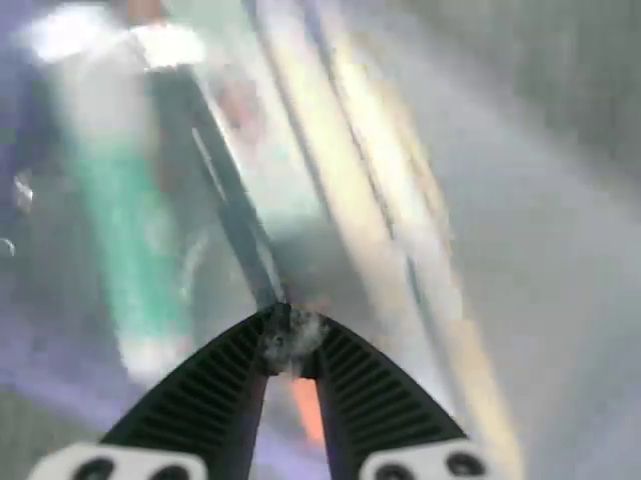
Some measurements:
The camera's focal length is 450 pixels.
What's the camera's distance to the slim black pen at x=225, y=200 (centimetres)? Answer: roughly 12.3 centimetres
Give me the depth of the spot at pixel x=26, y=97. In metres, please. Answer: roughly 0.116 metres
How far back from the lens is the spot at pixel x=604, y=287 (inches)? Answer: roughly 5.1 inches
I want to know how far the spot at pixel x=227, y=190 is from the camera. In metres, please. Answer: roughly 0.122 metres
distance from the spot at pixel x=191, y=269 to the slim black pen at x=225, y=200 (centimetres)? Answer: roughly 2.3 centimetres
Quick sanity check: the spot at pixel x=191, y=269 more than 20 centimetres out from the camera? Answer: no
